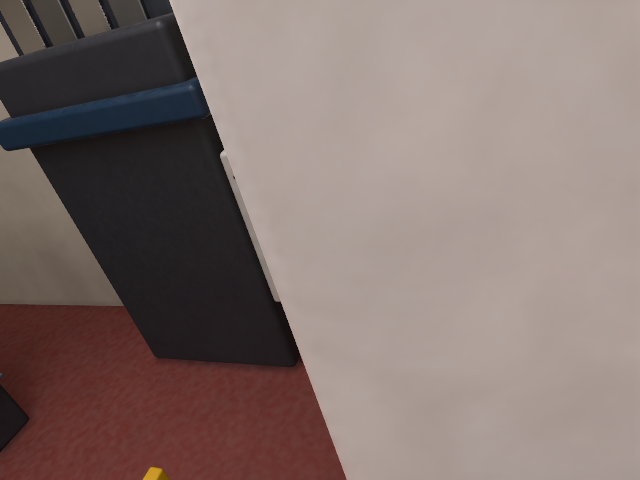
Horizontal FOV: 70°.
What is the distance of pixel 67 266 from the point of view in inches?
150.01

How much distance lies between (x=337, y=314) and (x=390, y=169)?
0.26 metres

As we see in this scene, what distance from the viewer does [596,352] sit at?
0.59 meters

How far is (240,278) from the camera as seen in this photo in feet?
8.11

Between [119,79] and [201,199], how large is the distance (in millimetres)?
630

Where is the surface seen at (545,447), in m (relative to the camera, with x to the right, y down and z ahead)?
(0.357, 0.328, 0.722)

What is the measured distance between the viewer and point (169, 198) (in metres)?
2.29

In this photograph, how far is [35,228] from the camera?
3.65 meters

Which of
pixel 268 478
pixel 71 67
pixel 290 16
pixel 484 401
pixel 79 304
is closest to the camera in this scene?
pixel 290 16

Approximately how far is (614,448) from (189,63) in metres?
1.92

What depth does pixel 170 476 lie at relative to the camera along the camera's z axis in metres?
2.37

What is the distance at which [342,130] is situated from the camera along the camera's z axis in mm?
522

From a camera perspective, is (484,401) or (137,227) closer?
(484,401)

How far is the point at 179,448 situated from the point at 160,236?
3.831 ft

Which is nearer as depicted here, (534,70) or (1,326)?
(534,70)

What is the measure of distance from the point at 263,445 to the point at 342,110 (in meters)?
2.27

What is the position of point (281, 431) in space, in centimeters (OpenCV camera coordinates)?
(-20.6, 102.3, 243.9)

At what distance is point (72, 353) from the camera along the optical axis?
11.468 feet

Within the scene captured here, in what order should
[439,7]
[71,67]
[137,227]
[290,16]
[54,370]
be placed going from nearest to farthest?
1. [439,7]
2. [290,16]
3. [71,67]
4. [137,227]
5. [54,370]

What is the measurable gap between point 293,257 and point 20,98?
222.1 cm

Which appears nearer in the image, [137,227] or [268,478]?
[268,478]

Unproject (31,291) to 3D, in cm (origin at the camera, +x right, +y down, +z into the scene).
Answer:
(-264.7, 47.3, 419.1)

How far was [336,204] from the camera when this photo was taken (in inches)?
22.87
